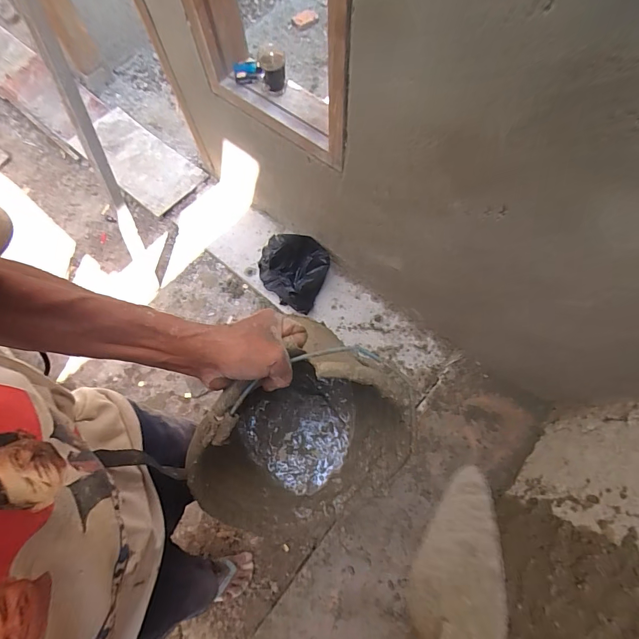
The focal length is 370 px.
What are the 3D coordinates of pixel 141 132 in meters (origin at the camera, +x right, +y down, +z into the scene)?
(-0.900, -0.946, 1.875)

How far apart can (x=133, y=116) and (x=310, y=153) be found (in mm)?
1418

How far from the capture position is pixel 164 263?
165.5cm

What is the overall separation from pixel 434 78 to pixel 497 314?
67.4 cm

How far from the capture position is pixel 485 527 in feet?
1.11

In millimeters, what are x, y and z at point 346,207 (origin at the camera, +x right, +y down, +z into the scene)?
(87, -363, 1201)

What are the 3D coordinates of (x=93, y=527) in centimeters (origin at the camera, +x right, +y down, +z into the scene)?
(-16.2, 14.9, 26.5)

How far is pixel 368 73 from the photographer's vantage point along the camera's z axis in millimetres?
736

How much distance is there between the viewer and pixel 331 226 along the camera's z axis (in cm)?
137.0

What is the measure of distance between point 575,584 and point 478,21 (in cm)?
95.9

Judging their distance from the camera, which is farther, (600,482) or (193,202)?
(193,202)

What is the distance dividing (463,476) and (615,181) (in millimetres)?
564

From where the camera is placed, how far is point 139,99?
6.660 feet

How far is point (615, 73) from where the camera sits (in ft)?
1.61

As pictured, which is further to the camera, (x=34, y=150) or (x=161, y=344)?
(x=34, y=150)

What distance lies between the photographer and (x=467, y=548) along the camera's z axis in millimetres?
341

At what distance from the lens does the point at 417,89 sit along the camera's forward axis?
2.306 feet

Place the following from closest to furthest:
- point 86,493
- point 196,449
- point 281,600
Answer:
1. point 86,493
2. point 196,449
3. point 281,600

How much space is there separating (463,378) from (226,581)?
1.05m

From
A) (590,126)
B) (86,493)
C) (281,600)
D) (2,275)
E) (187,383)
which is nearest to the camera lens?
(86,493)

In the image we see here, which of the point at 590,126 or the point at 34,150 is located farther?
the point at 34,150

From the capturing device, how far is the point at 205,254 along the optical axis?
1590 mm

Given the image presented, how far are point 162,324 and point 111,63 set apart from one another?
7.768ft
